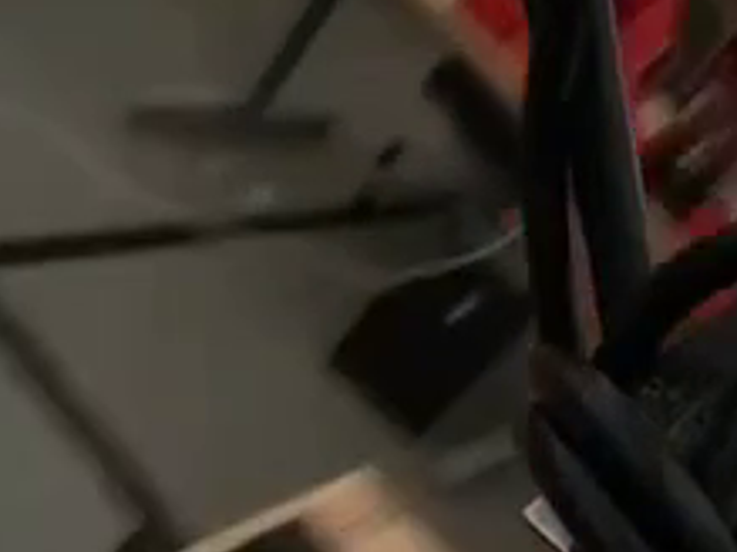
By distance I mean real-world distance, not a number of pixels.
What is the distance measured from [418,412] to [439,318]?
9.21 inches

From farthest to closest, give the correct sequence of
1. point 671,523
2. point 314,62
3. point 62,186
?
point 314,62 → point 62,186 → point 671,523

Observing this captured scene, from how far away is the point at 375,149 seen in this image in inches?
145.82

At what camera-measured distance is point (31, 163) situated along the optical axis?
261.2 cm

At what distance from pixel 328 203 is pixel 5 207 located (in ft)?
3.385

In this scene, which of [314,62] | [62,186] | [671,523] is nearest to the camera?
[671,523]

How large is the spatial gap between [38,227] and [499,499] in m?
1.185

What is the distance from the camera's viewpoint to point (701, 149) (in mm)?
2284

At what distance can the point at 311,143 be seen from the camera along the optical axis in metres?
3.460

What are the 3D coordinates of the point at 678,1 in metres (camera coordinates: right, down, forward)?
(0.677, -0.599, 2.362)

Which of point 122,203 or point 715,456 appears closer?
point 715,456

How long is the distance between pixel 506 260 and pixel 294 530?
2.186 m

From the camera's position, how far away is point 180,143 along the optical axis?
3.031m

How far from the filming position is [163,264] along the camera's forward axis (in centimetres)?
259.5

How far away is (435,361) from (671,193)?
719 millimetres

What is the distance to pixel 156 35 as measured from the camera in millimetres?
3416

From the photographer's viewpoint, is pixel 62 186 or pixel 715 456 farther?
pixel 62 186

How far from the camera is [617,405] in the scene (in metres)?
0.093

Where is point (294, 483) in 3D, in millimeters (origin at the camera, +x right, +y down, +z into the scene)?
(-143, 427, 2277)

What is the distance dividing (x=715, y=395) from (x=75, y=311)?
90.23 inches

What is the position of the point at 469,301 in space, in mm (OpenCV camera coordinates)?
(258, 64, 2720)

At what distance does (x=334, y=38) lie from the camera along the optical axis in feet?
13.686
